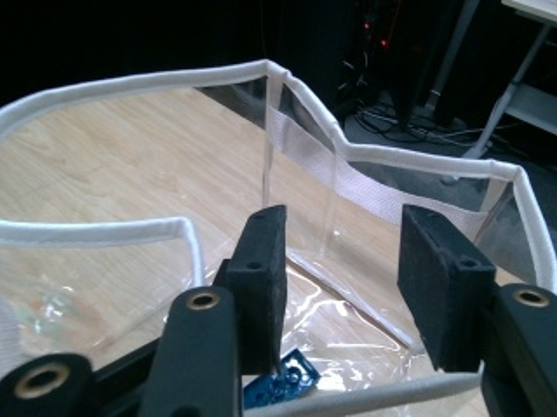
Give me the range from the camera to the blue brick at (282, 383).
Approximately 11.8 in.
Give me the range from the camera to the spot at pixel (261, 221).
Approximately 3.7 in.
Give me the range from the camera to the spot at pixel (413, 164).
Approximately 8.0 in.
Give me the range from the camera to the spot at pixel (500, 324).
Approximately 2.5 in.
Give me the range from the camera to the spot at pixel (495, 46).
Approximately 65.4 in.
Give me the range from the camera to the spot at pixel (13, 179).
Approximately 17.4 in.
